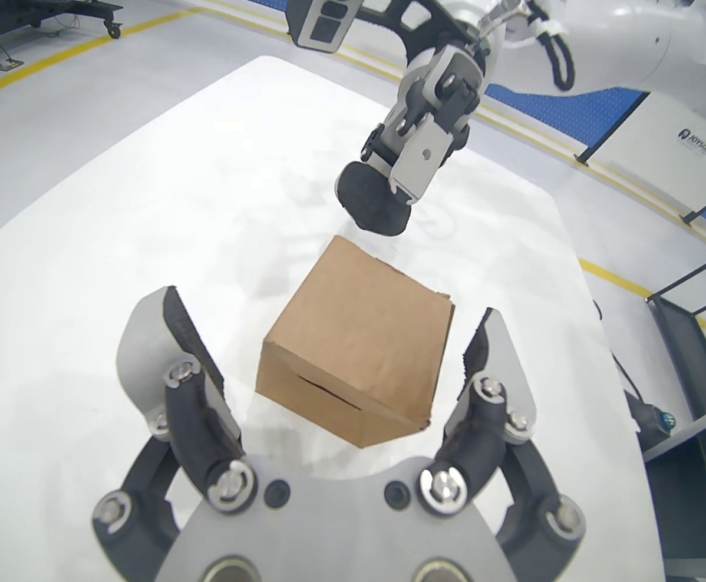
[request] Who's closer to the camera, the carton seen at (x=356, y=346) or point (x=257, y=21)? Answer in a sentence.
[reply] Measured from the camera, the closer of the carton seen at (x=356, y=346) and point (x=257, y=21) is the carton seen at (x=356, y=346).
